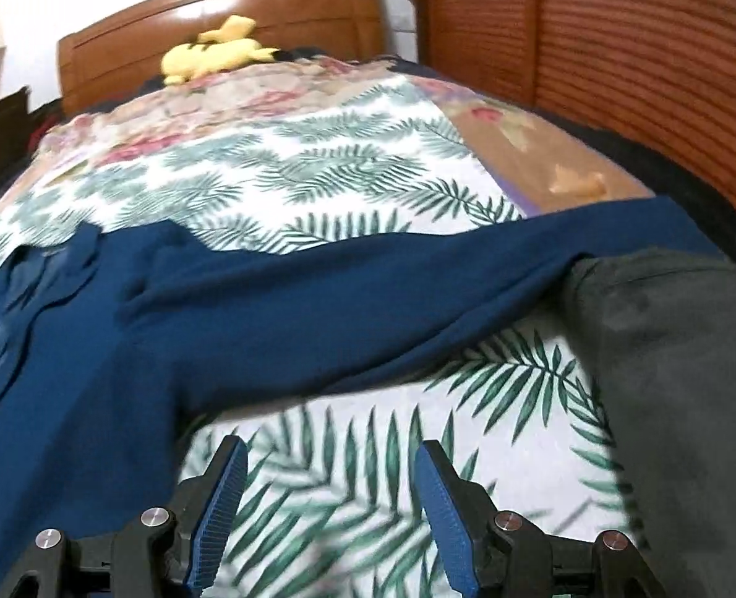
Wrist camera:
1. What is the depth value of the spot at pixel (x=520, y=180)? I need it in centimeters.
35.3
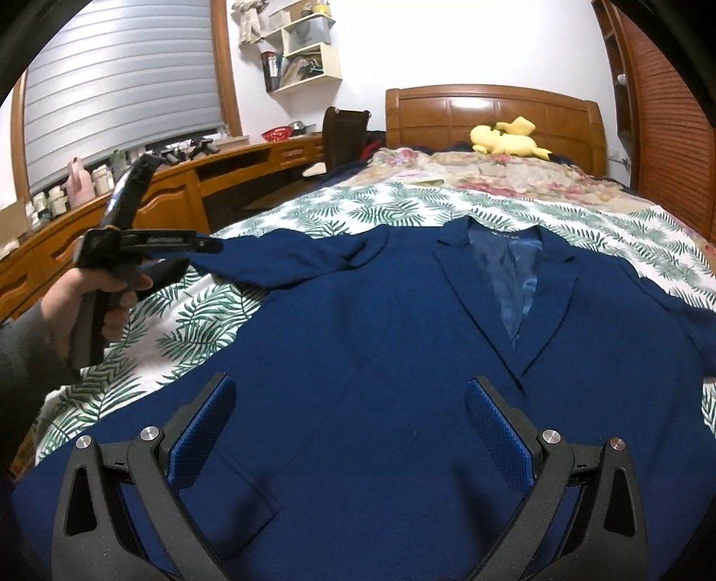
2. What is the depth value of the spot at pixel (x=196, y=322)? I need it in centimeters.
29.4
